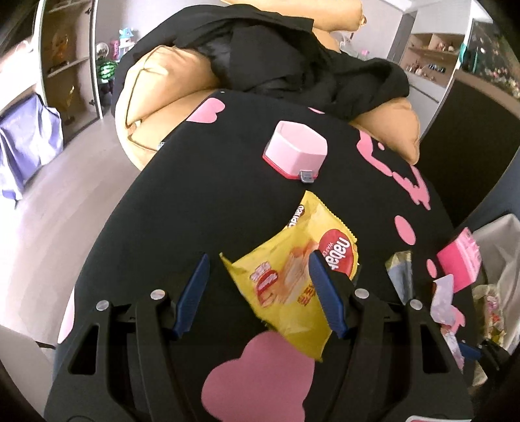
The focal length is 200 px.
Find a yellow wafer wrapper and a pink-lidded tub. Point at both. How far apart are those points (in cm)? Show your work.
Yellow wafer wrapper: pixel (292, 279), depth ≈ 11.7 cm
Pink-lidded tub: pixel (296, 149), depth ≈ 18.0 cm
Offset in the image plane ≈ 10.0 cm
Depth offset = 18.0 − 11.7 = 6.3 cm
Total distance = √(offset in the image plane² + depth offset²) = √(10.0² + 6.3²) = 11.8 cm
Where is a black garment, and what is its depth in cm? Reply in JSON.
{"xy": [276, 49], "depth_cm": 31.7}
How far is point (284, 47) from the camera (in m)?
0.321
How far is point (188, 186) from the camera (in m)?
0.158
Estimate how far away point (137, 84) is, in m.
0.265
